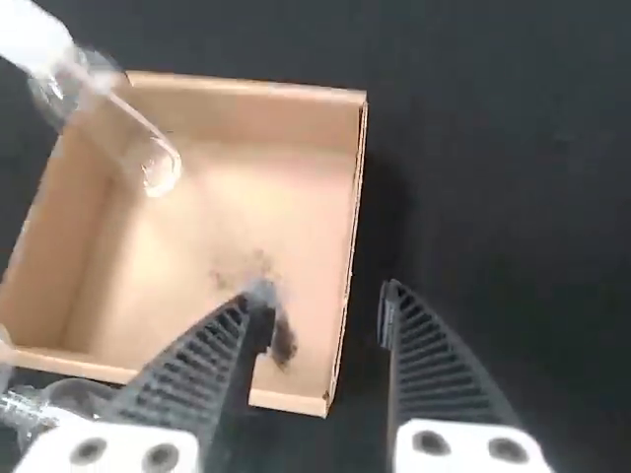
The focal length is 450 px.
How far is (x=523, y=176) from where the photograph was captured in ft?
0.818

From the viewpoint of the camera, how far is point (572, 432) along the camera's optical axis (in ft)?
0.697

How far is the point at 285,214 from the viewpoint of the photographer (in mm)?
255

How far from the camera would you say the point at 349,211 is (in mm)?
249

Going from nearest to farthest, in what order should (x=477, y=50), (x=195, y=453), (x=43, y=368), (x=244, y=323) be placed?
1. (x=195, y=453)
2. (x=244, y=323)
3. (x=43, y=368)
4. (x=477, y=50)

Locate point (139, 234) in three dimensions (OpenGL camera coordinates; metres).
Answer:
(-0.100, -0.001, -0.264)

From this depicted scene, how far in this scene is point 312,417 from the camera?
0.225 meters

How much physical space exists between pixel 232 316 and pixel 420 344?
4.9 cm

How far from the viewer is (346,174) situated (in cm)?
25.8

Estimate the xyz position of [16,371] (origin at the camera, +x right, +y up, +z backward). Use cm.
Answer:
(-16.0, -7.6, -24.4)

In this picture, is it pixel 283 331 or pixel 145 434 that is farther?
pixel 283 331

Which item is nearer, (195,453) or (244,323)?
(195,453)

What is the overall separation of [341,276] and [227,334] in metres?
0.135

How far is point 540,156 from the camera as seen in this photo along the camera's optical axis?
252 millimetres

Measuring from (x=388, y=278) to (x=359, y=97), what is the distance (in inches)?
3.78

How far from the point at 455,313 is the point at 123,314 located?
180 millimetres

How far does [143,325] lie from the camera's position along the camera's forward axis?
24.6 cm

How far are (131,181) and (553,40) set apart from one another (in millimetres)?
270

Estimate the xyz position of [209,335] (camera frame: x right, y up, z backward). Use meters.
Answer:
(-0.025, -0.026, -0.111)

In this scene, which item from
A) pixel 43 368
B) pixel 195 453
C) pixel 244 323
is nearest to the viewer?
pixel 195 453

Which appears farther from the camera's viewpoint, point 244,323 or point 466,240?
point 466,240

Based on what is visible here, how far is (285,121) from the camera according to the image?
0.244 meters

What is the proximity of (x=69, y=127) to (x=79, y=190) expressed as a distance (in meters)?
0.034
